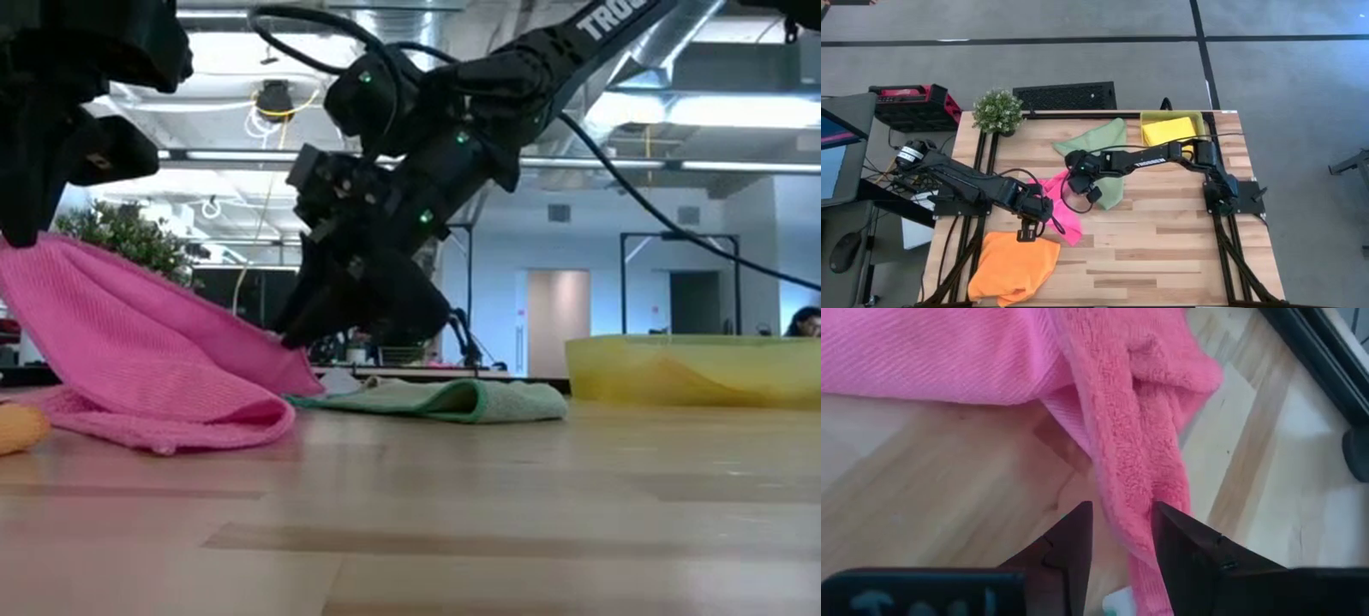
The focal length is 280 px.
[request] Figure out the distance from the fingertips to the cloth located at (1142,479). Reply in plain English.
[reply] That's about 30 mm.
